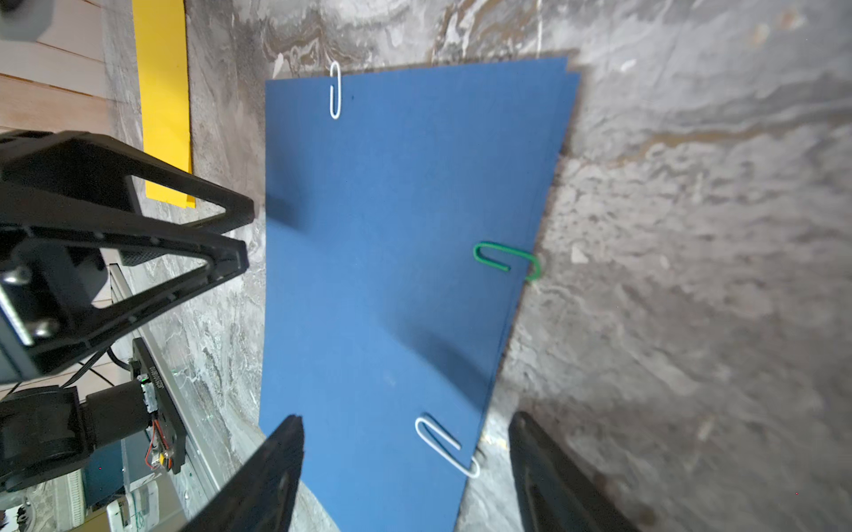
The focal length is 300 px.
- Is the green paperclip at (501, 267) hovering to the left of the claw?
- nope
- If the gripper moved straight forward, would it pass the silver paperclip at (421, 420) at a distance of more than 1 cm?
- yep
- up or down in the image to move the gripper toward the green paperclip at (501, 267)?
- up
